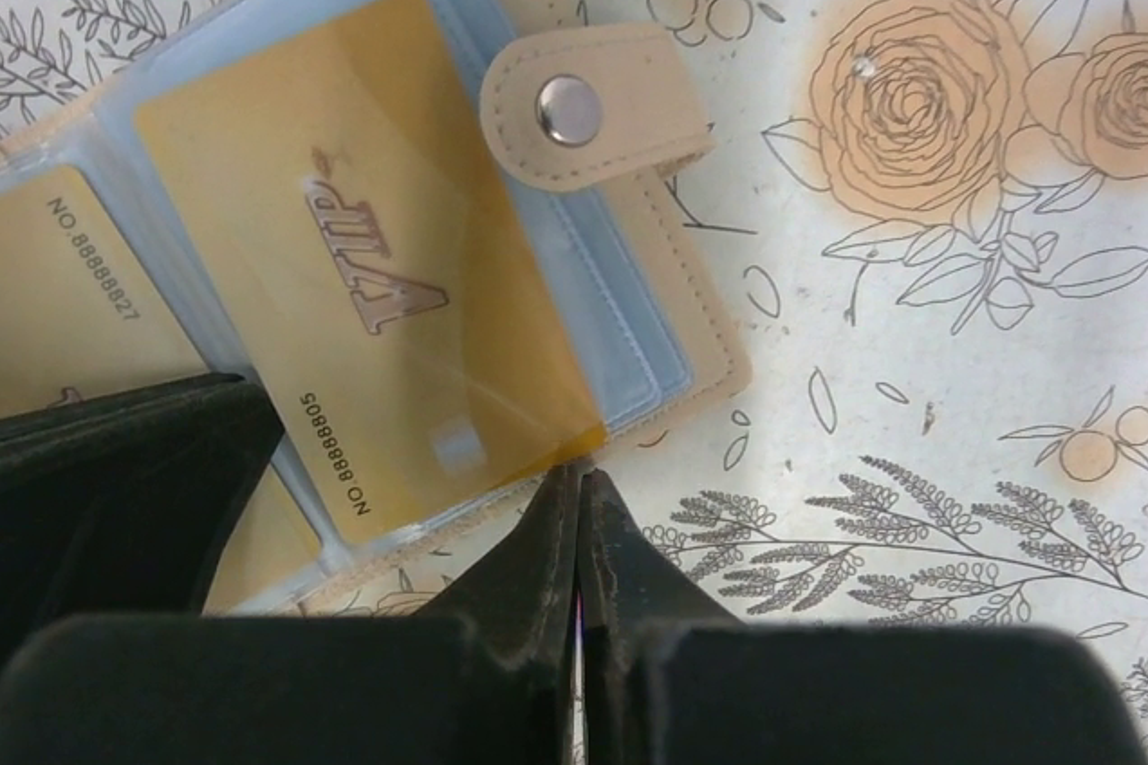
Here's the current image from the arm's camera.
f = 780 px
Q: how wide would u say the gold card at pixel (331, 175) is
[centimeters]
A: Approx. 5 centimeters
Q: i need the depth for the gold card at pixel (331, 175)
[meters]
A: Approx. 0.13 meters
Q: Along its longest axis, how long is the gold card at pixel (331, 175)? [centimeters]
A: Approx. 9 centimeters
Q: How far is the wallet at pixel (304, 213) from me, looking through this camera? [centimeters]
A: Approx. 13 centimeters
